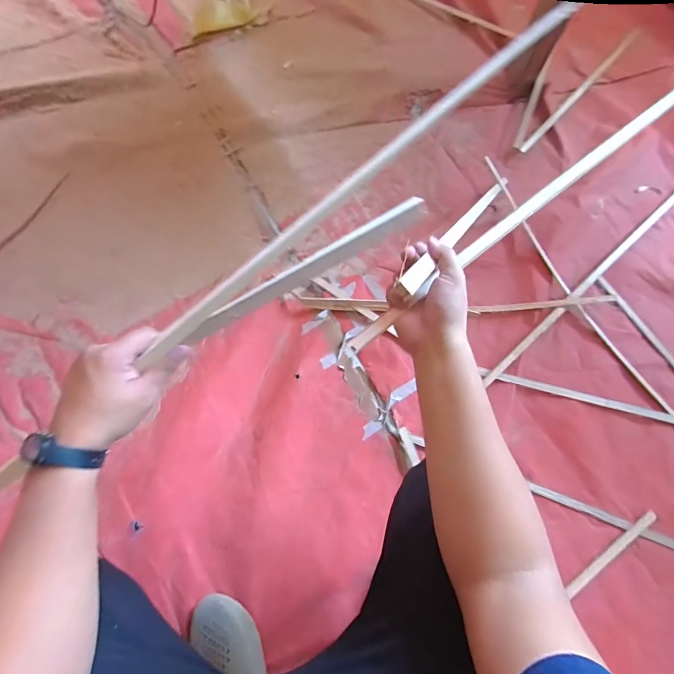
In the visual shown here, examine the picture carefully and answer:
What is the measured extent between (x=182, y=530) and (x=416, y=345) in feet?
1.937

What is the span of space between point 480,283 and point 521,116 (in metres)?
0.511

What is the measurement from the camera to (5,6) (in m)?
1.144

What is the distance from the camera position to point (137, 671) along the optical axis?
1.271 feet

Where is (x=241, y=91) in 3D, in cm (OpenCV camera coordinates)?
(-27.1, -70.1, 107.1)

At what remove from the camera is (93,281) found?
3.003 feet

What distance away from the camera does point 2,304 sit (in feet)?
2.846

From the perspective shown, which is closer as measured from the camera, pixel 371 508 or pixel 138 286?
pixel 371 508

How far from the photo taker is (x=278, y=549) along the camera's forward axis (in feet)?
2.355

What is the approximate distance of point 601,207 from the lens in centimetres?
97.6

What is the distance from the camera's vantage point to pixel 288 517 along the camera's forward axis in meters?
0.735

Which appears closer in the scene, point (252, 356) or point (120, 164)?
point (252, 356)

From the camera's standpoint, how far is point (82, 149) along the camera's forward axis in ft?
3.292

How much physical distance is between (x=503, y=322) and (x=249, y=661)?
82.4cm

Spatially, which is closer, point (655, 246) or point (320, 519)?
point (320, 519)

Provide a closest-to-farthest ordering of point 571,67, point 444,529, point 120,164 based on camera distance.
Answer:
1. point 444,529
2. point 120,164
3. point 571,67

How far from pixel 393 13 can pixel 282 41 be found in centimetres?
37.4

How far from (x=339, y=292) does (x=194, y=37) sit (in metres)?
0.934

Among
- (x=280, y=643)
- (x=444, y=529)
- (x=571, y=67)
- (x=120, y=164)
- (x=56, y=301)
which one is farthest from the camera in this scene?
(x=571, y=67)

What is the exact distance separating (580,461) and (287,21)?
4.862 ft

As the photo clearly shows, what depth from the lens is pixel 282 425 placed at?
782mm

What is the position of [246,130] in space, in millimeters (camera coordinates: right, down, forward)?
(-248, -567, 1029)

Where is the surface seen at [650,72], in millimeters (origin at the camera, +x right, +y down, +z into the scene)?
(951, -803, 1139)
